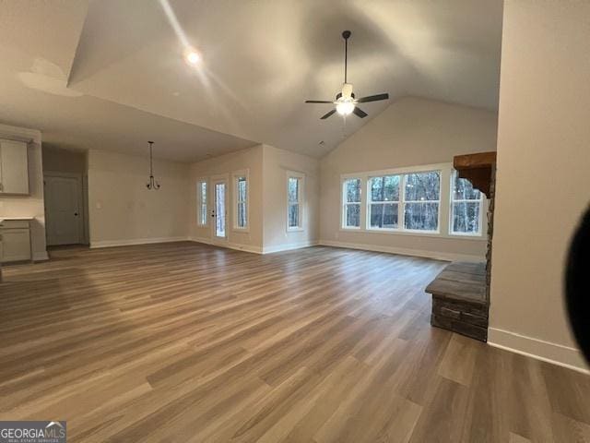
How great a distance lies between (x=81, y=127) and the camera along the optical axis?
4605 millimetres

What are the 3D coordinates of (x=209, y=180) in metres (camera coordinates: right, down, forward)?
(-2.57, -1.24, 7.19)

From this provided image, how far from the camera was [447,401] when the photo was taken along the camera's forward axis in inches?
49.1

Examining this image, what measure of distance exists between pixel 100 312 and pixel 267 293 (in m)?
1.68

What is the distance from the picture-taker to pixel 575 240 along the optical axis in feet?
3.22

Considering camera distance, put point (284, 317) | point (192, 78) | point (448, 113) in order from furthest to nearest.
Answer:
point (448, 113) → point (192, 78) → point (284, 317)

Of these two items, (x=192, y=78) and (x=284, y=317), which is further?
(x=192, y=78)

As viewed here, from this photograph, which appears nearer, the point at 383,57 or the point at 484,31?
the point at 484,31

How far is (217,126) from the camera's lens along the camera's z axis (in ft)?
15.5

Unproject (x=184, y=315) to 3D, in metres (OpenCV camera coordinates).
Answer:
(-1.05, 0.90, 2.28)

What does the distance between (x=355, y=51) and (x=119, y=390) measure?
180 inches

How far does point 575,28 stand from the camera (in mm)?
1521

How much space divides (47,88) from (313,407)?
15.9 feet

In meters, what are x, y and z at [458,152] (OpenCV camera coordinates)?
(3.33, -1.40, 4.85)

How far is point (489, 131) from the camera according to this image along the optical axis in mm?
4496

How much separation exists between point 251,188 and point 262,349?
4.58 metres

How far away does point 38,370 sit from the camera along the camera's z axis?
148 cm

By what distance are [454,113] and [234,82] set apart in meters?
4.35

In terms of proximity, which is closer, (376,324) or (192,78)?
(376,324)

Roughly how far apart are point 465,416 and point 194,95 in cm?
470

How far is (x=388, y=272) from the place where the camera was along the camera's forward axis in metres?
3.93

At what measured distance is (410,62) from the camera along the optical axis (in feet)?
12.4

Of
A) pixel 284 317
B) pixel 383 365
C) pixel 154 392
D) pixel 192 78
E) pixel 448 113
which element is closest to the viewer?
pixel 154 392
